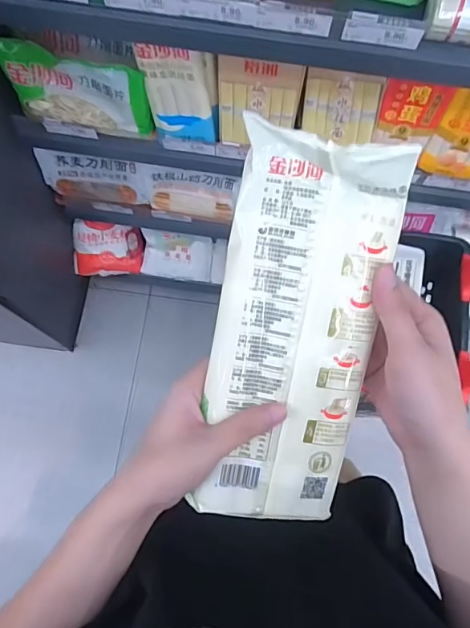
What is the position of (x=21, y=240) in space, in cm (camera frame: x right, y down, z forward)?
(-54.5, -18.7, 118.6)

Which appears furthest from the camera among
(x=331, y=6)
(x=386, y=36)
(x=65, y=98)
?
(x=65, y=98)

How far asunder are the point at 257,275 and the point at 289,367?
68mm

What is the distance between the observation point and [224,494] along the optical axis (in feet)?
1.130

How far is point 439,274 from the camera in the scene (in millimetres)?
1073

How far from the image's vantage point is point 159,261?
1.429 metres

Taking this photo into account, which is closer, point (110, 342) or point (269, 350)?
point (269, 350)

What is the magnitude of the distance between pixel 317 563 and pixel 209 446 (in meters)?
0.120

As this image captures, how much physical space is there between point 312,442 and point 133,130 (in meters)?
0.748

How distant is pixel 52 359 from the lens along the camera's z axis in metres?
1.580

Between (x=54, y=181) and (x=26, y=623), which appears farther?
(x=54, y=181)

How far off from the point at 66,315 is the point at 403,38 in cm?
124.2

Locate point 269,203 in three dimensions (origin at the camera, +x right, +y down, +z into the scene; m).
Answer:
(0.023, -0.073, 0.308)

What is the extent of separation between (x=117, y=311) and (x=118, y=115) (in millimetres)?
849

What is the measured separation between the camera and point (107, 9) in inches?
25.08

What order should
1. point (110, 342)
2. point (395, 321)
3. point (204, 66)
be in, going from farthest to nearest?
point (110, 342)
point (204, 66)
point (395, 321)

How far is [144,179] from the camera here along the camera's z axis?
3.653 feet

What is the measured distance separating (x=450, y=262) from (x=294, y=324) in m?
0.853

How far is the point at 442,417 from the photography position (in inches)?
11.69

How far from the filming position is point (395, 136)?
2.842ft

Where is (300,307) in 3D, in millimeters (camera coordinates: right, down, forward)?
(45, -5, 317)

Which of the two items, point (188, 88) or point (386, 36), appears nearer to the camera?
point (386, 36)

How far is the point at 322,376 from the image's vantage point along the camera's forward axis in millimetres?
326
